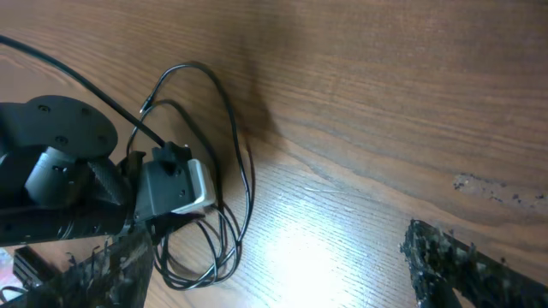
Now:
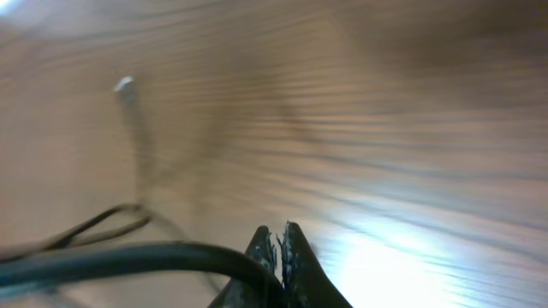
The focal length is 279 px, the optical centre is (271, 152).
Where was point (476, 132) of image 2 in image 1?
[302, 99]
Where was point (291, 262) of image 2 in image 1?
on the gripper
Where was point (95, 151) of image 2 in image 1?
[70, 53]
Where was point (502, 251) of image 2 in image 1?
[296, 160]
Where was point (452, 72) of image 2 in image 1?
[300, 65]
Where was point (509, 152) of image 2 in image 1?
[311, 112]
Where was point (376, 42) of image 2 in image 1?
[272, 36]
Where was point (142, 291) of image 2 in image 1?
hidden
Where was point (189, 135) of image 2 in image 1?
[151, 61]
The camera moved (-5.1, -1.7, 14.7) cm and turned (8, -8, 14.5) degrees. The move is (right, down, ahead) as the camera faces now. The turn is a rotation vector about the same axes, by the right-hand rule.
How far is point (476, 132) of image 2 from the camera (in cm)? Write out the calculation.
Same point in image 1: (302, 99)
Lens distortion: small
With the camera's turn undone = (302, 99) rotated by (-8, 8, -14.5) degrees = (331, 127)
Shift in x = 331 - 476 = -145 px
Pixels from centre = 331 - 271 = 60 px
Depth = (focal length × move right - pixels from centre × move ahead) / shift = (279 × (-5.1) - 60 × 14.7) / (-145) = (-1422.9 - 882) / (-145) = -2304.9 / (-145) = 15.9 cm
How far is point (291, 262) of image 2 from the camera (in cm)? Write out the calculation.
Same point in image 1: it moves with the camera, so can't triangulate
Depth ≈ 7.1 cm
